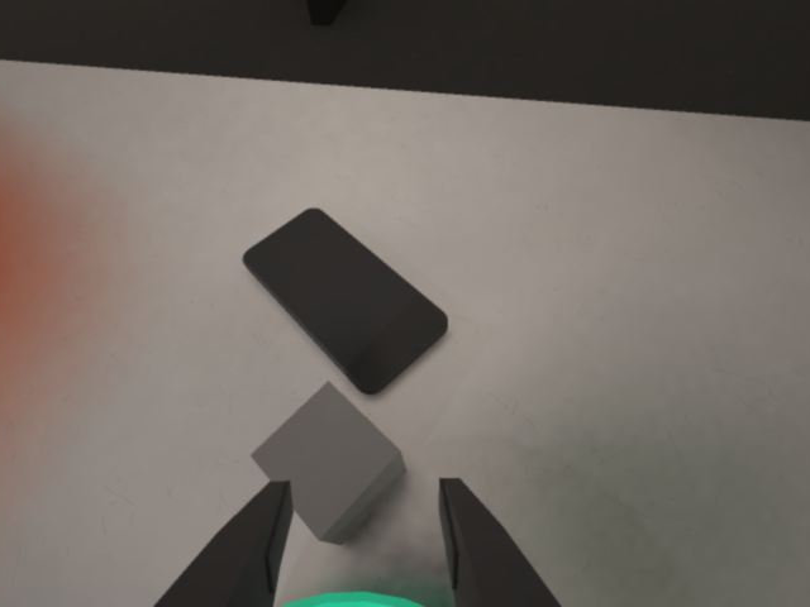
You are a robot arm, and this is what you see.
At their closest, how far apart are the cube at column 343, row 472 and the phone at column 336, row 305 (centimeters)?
~1.3cm
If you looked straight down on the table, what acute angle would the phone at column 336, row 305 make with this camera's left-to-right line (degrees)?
~47°
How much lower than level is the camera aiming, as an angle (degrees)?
~58°
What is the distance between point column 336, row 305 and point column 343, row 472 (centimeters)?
~11.6cm
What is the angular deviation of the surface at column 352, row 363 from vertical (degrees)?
~89°
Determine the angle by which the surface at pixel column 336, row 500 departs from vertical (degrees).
~90°
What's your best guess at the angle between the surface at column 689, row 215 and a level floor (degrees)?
~0°
